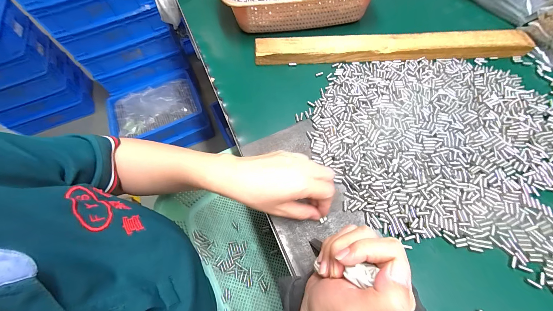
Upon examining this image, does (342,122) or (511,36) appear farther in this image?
(511,36)

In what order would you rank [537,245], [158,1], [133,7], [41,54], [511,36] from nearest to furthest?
[537,245] < [511,36] < [158,1] < [133,7] < [41,54]

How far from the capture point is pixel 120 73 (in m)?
1.021

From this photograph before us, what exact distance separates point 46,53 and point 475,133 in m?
1.551

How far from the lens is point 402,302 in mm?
136

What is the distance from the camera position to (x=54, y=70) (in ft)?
3.428

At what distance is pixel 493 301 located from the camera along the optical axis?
232mm

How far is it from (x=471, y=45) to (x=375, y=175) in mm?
289

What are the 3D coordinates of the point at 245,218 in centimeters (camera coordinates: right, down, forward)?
(-5.6, 11.6, 42.8)

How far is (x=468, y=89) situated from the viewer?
352 millimetres

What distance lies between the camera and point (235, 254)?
1.331 ft

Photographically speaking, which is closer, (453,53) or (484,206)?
(484,206)

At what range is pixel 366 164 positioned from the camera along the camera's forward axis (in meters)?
0.293

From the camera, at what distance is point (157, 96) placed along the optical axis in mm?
1002

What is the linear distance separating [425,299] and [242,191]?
0.712 ft

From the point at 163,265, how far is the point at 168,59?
1.072 meters

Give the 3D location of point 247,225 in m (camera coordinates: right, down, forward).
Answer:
(-0.052, 0.126, 0.423)

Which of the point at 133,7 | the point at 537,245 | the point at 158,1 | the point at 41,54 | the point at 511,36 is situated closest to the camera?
the point at 537,245

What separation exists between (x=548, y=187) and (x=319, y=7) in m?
0.400

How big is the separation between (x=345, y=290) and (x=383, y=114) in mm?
256

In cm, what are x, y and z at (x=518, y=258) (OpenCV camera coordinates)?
(25.7, 11.0, 24.8)

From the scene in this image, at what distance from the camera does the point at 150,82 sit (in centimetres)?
110.1

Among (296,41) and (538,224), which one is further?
(296,41)
